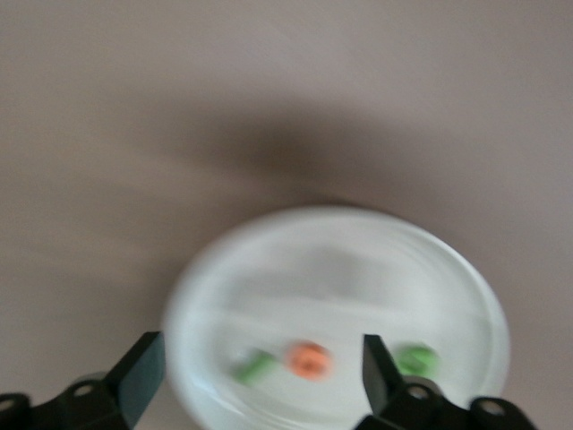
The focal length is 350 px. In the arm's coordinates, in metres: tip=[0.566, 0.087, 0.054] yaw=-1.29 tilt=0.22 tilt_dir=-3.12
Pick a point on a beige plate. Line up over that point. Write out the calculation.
Beige plate: at (336, 269)
Going straight down, the gripper lands at: (275, 284)
Gap right in the picture ≈ 0.037 m
Gap up in the picture ≈ 0.011 m
Picture right, in the arm's axes = (cos(yaw), sin(yaw)) = (cos(-1.29), sin(-1.29)) = (0.277, -0.961)
Picture up, in the arm's axes = (-sin(yaw), cos(yaw)) = (0.961, 0.277)
Move = gap right · picture right + gap up · picture up = 0.037 · (0.277, -0.961) + 0.011 · (0.961, 0.277) = (0.021, -0.033) m
New position = tip + move = (0.566, 0.087) + (0.021, -0.033) = (0.587, 0.054) m
Length of the move = √(0.021² + (-0.033)²) = 0.039 m
Lined up already (within 0.02 m)? 0.039 ≥ 0.02, so no
